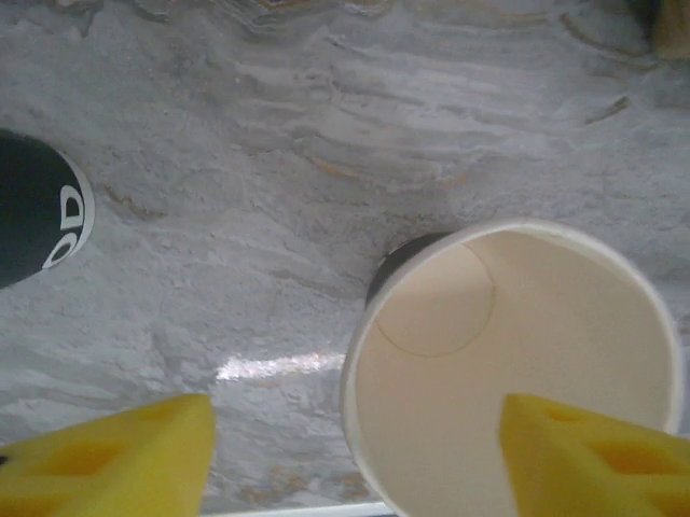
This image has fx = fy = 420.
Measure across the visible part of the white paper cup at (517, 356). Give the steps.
True span ≈ 8.5 cm
Opposite edges: (349, 445), (651, 286)
Span in the image = sqrt((651 - 349)^2 + (445 - 286)^2) = 341 px
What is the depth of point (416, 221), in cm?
20.9
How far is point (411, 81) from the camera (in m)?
0.199
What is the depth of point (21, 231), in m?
0.151
